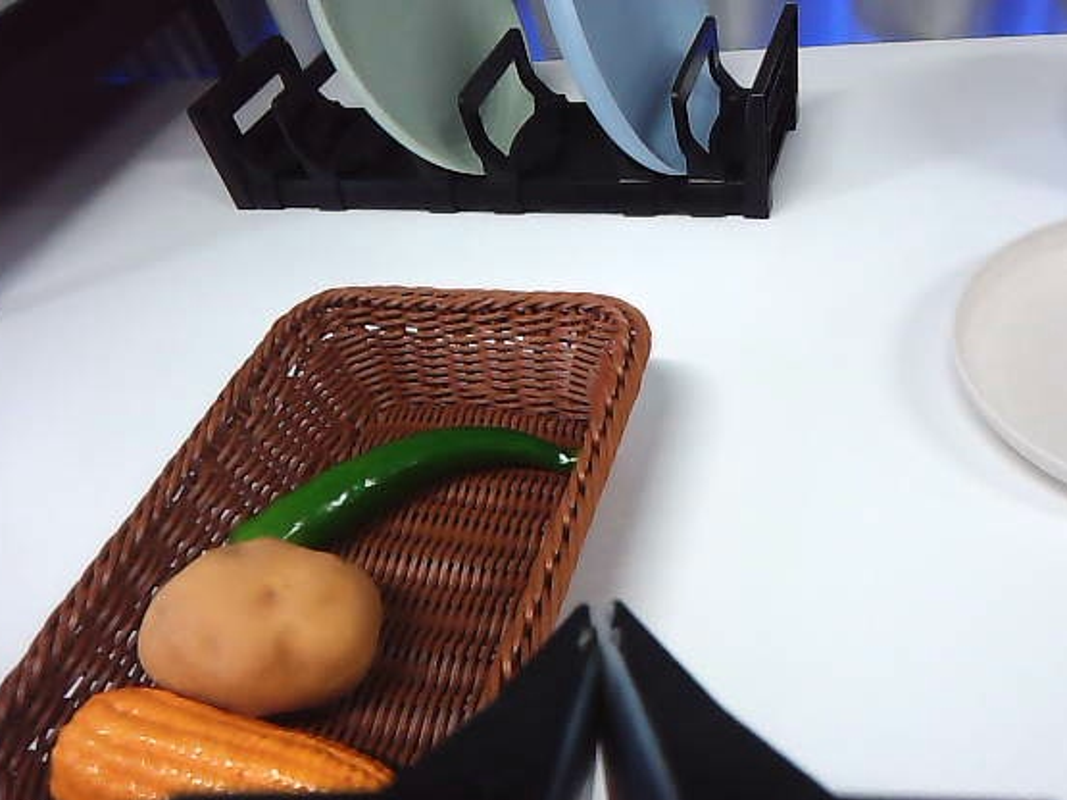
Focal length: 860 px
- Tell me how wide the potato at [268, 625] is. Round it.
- 8 cm or so.
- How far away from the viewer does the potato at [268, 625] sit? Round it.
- I'd say 31 cm.
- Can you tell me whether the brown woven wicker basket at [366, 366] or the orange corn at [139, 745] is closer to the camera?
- Looks like the orange corn.
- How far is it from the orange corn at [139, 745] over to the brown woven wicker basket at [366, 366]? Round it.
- Straight line: 23 cm.
